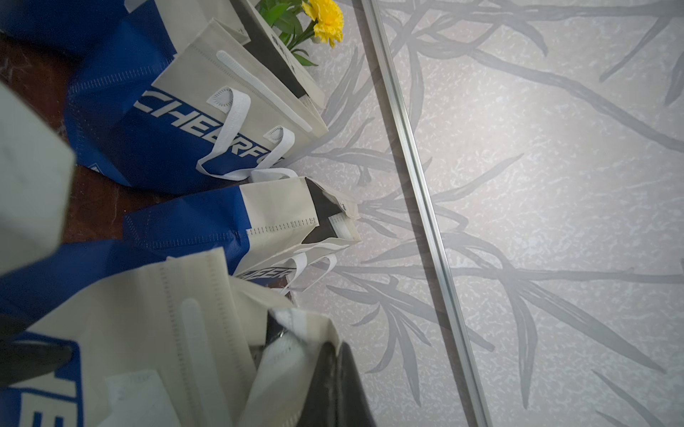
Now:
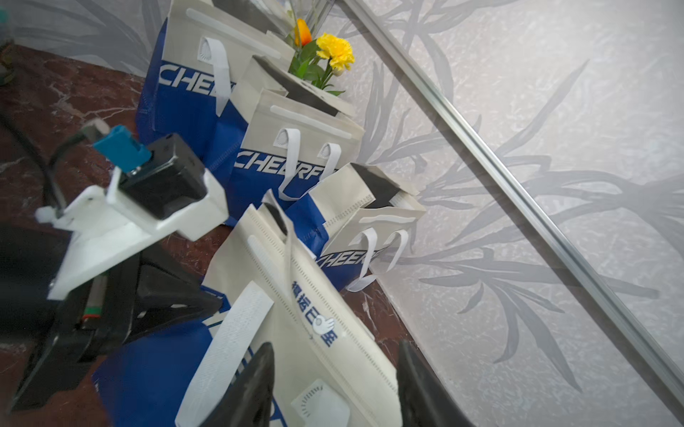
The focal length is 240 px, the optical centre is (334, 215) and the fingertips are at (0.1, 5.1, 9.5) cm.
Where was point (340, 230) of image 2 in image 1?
[267, 245]
